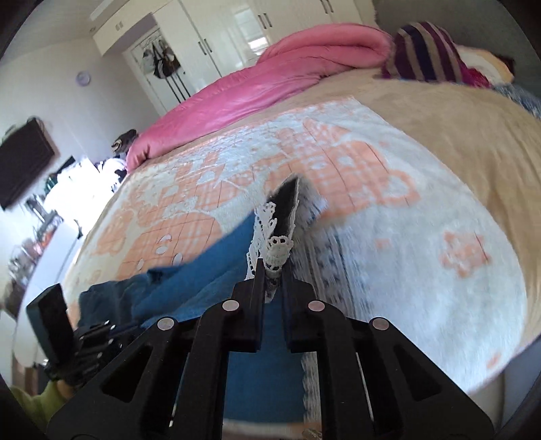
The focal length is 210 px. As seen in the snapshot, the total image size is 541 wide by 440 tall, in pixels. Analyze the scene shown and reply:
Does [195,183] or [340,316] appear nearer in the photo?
[340,316]

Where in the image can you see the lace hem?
(276, 250)

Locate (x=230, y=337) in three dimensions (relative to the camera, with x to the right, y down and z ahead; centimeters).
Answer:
(-1.5, 4.5, 6.7)

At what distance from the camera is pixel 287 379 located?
0.139 metres

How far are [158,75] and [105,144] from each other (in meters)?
1.562

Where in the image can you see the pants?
(189, 281)

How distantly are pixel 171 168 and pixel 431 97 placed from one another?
0.882 m

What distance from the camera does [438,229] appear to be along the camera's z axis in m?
0.176

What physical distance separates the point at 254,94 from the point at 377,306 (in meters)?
0.851

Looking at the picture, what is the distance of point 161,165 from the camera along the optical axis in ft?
2.445

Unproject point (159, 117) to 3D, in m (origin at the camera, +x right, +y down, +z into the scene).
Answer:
(-1.912, -1.681, 2.926)

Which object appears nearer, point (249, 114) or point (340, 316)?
point (340, 316)

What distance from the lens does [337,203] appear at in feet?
0.878

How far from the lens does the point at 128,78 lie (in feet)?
7.127

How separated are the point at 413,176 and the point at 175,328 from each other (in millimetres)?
315

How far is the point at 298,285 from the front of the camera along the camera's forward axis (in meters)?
0.094

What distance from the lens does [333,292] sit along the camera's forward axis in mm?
181

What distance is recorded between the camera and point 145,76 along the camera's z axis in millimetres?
2404
